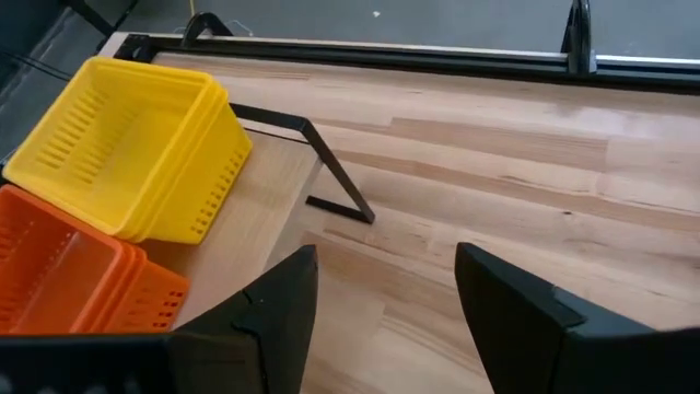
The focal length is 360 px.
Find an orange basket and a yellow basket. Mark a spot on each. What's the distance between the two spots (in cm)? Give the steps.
Orange basket: pixel (81, 280), depth: about 27.7 cm
Yellow basket: pixel (129, 157), depth: about 30.8 cm
Gap across the image: about 10.3 cm
Depth gap = 30.8 - 27.7 = 3.1 cm
Straight-line distance = sqrt(gap across the image^2 + depth gap^2) = sqrt(10.3^2 + 3.1^2) = 10.8 cm
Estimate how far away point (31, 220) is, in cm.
27.1
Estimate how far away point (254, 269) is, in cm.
24.5
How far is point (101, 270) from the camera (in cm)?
27.5
